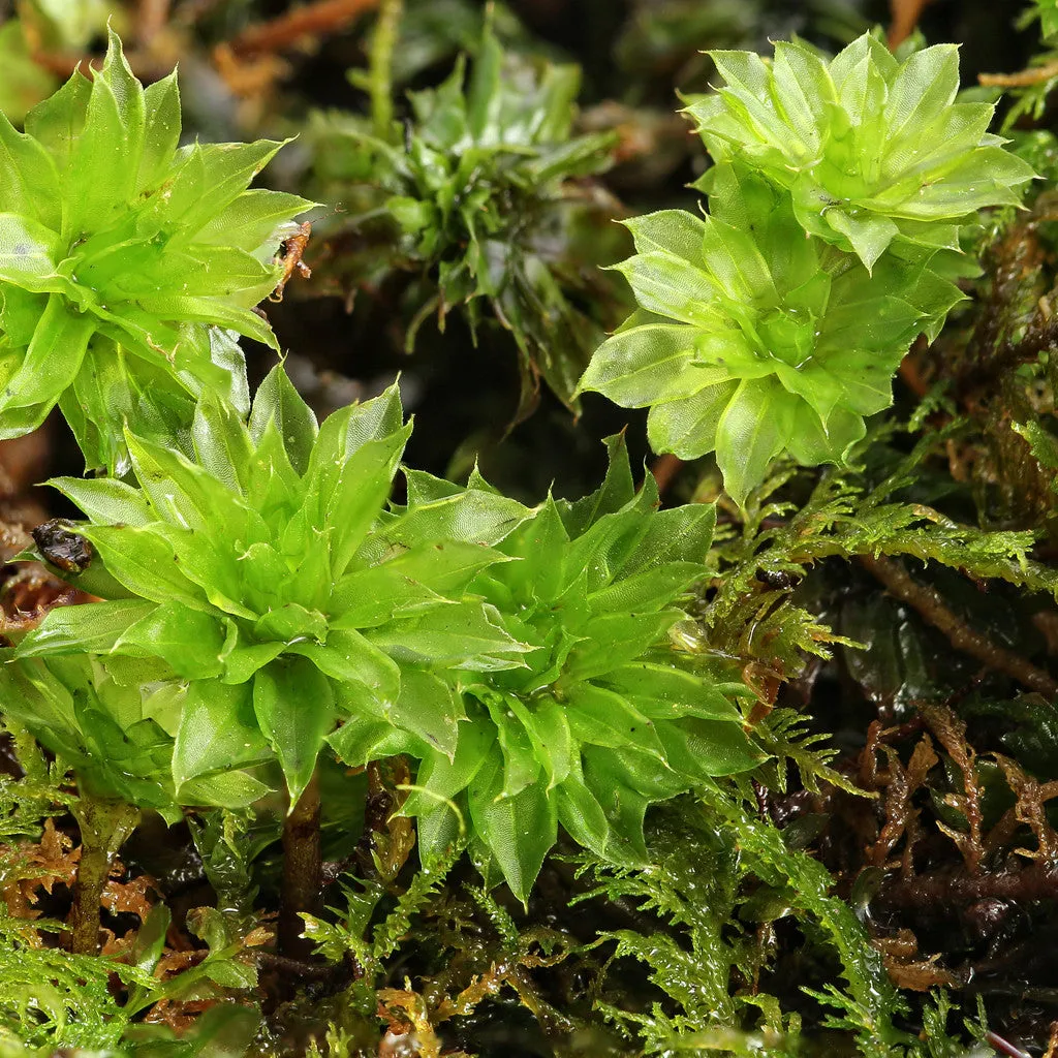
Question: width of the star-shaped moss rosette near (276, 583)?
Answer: 16mm

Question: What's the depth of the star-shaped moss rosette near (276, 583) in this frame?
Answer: 54mm

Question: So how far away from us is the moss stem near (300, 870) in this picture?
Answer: 60mm

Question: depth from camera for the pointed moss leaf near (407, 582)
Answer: 53mm

